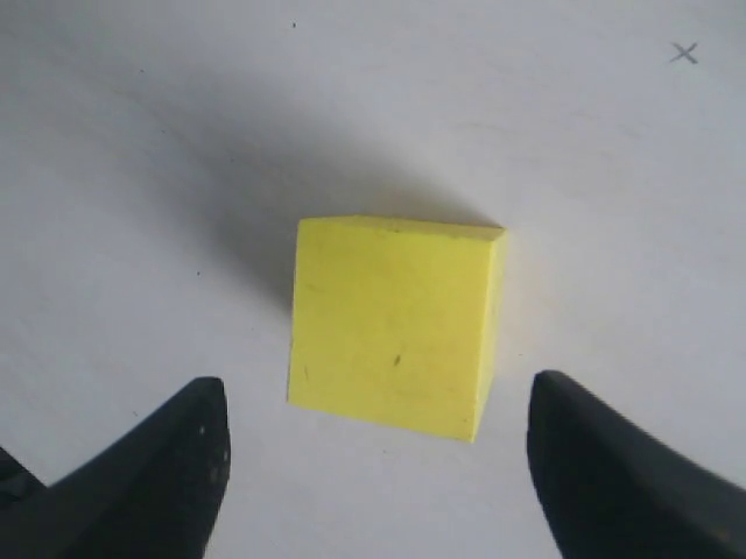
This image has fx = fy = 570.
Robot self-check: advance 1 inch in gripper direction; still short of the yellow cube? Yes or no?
Yes.
